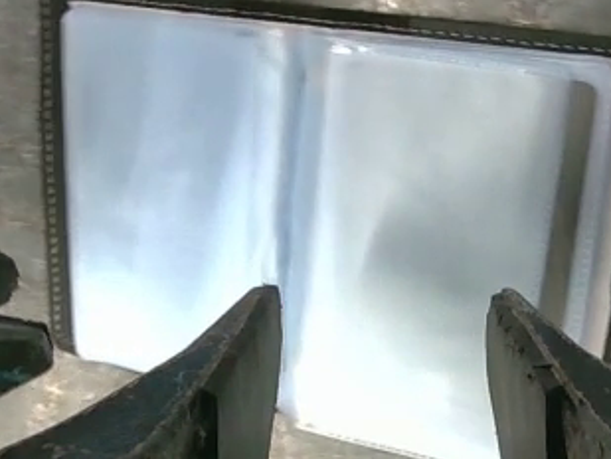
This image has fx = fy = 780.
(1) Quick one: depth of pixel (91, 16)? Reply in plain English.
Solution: 19.6 cm, roughly.
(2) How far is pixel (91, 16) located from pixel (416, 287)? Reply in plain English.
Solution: I get 10.4 cm.
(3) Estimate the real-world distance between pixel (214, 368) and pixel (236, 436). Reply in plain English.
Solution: It comes to 1.0 cm.
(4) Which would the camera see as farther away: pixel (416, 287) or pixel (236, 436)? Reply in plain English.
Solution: My answer is pixel (416, 287).
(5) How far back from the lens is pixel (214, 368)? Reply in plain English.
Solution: Pixel (214, 368) sits about 10.6 cm away.
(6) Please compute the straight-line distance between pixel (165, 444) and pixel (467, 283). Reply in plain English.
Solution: It's about 10.2 cm.
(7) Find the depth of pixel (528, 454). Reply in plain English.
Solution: It's 10.8 cm away.
